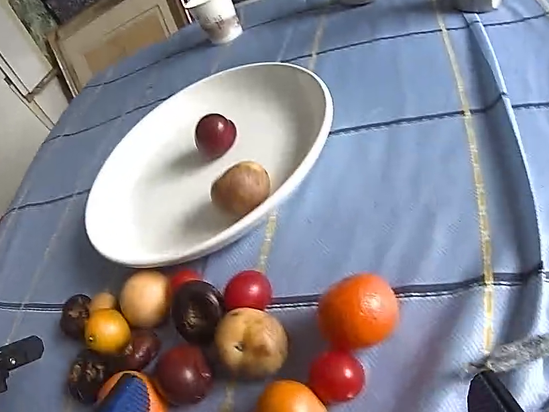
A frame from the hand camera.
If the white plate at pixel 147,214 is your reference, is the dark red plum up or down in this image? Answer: Up.
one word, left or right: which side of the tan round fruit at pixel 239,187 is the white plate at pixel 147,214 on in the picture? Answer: Left.
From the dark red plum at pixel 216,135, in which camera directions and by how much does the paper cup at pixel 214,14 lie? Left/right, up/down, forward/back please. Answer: 61 mm to the left, 261 mm up, 182 mm forward.
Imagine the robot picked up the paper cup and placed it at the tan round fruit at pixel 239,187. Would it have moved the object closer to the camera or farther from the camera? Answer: Closer.
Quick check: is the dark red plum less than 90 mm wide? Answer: Yep.
